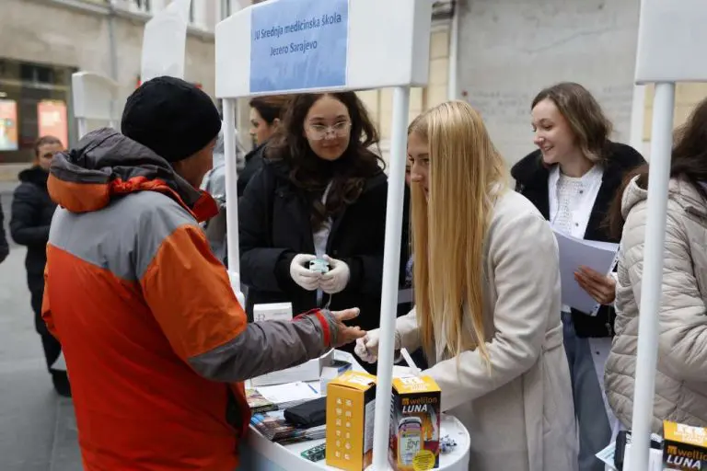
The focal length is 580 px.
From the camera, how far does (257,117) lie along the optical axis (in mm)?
3076

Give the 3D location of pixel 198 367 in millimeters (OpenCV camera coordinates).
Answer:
(-293, 250, 1095)

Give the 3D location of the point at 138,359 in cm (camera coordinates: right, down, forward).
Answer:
(-42, 24, 113)

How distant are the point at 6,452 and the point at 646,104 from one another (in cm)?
563

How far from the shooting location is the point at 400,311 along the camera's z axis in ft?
7.89

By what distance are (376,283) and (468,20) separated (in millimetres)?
5110

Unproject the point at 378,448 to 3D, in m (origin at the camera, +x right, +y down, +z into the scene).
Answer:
(0.05, 0.44, 1.19)

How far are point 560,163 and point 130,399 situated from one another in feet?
6.05

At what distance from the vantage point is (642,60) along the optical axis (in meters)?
0.93

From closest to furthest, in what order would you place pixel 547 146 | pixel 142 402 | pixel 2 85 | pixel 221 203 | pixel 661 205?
pixel 661 205
pixel 142 402
pixel 547 146
pixel 221 203
pixel 2 85

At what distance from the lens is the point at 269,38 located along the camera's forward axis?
58.9 inches

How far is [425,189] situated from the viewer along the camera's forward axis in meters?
1.51

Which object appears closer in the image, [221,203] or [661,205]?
[661,205]

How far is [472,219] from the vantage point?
1.35 m

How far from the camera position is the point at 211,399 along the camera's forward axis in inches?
48.2

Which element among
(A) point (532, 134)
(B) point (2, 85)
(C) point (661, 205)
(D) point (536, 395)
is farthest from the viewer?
(B) point (2, 85)

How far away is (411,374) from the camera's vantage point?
4.57 feet

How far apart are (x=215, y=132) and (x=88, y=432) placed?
699 millimetres

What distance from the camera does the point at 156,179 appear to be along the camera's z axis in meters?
1.14

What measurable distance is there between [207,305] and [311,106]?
1251 millimetres

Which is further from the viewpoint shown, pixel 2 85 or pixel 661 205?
pixel 2 85

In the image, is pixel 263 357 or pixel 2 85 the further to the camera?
pixel 2 85

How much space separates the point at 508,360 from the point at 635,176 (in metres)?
0.58
